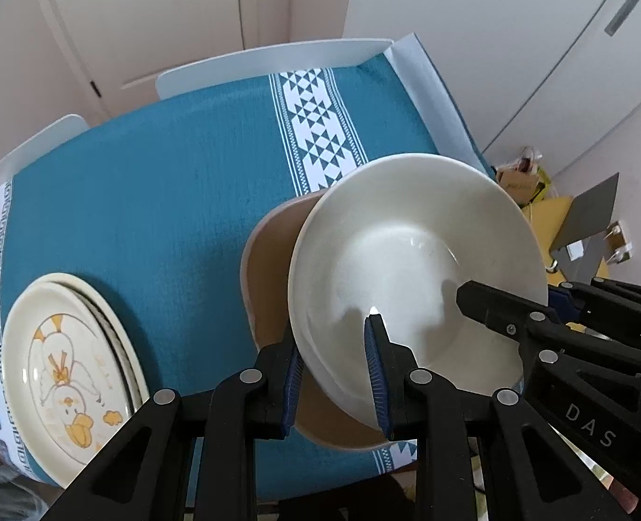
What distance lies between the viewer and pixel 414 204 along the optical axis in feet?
0.472

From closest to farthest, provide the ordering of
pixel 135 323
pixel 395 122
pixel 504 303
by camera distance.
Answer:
pixel 504 303, pixel 135 323, pixel 395 122

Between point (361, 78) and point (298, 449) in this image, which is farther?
point (361, 78)

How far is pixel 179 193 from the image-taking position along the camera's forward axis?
0.665ft

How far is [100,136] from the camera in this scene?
20.8cm

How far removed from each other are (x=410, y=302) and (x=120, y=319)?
0.197 meters

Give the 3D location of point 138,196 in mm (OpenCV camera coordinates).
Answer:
(-149, -51, 198)

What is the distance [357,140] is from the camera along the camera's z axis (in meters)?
0.232

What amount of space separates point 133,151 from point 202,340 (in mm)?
179

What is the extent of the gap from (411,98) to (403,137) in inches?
2.25

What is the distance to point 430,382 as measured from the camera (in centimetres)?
7.2

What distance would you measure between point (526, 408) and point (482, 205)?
0.106 m

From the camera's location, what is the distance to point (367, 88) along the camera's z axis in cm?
25.3

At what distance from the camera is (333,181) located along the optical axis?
21.7cm

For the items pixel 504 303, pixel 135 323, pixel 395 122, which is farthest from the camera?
pixel 395 122

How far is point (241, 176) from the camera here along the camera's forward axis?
211mm

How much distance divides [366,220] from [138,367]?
6.91 inches

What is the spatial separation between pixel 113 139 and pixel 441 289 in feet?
1.005

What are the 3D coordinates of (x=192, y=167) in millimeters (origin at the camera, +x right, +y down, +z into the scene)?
(-105, -75, 210)

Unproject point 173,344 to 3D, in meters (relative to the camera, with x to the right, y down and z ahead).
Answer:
(-0.100, 0.057, 0.172)

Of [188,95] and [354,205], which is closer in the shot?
[354,205]

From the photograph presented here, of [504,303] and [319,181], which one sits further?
[319,181]

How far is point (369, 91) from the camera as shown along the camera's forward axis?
0.252 m
